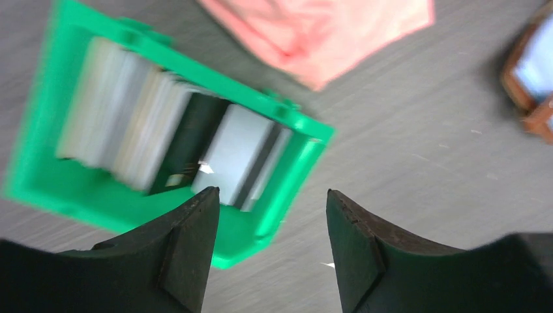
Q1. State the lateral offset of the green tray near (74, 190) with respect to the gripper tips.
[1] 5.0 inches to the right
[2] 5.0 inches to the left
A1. 2

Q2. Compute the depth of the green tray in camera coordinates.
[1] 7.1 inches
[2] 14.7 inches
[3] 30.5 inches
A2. 1

